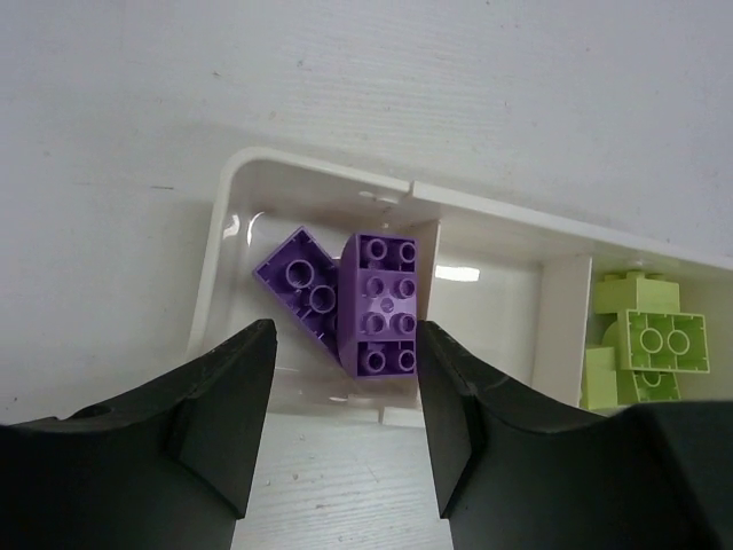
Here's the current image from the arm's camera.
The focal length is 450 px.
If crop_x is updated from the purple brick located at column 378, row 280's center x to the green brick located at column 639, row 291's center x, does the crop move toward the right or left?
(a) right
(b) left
(a) right
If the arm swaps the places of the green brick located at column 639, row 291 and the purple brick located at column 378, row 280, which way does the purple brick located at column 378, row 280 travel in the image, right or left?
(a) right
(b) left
(a) right
